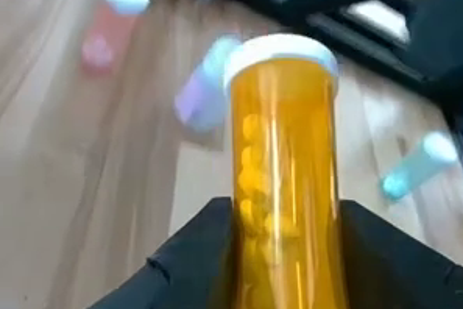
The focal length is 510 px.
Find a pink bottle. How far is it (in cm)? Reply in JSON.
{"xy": [123, 5], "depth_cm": 29.8}
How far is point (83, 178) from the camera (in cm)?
27.6
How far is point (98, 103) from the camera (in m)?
0.32
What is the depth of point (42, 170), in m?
0.27
